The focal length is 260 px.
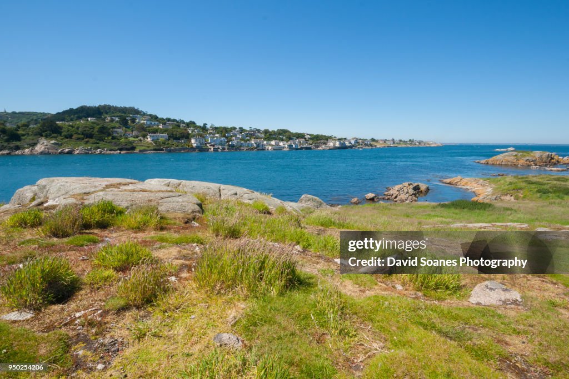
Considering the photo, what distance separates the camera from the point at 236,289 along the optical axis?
5.40 meters

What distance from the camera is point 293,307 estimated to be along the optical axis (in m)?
4.97

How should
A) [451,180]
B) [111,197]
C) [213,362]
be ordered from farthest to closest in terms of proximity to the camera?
[451,180]
[111,197]
[213,362]

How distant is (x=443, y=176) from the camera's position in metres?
69.4

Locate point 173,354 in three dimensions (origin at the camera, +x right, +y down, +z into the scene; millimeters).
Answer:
(-1608, 2393, 3801)

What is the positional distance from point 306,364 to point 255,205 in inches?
448

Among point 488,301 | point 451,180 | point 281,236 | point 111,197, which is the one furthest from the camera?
point 451,180

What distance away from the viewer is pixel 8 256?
5.93m

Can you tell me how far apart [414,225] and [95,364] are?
18.3m

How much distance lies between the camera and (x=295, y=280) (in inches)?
238

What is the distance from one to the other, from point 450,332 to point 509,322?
142 centimetres

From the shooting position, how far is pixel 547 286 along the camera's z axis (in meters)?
6.97

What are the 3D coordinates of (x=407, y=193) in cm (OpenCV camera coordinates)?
(2015, 73, 4309)

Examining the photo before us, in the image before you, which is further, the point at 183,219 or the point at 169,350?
the point at 183,219

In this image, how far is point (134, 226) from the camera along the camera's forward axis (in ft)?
28.7

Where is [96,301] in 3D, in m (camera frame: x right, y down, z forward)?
(-3.47, 2.06, 4.83)

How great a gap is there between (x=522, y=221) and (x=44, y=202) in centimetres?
2822

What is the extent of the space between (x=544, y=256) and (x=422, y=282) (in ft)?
21.6

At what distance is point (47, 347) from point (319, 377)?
3.78m

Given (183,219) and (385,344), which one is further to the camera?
(183,219)

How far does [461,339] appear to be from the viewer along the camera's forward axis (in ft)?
14.5

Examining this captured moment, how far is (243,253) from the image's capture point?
592cm

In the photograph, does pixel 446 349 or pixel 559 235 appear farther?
pixel 559 235
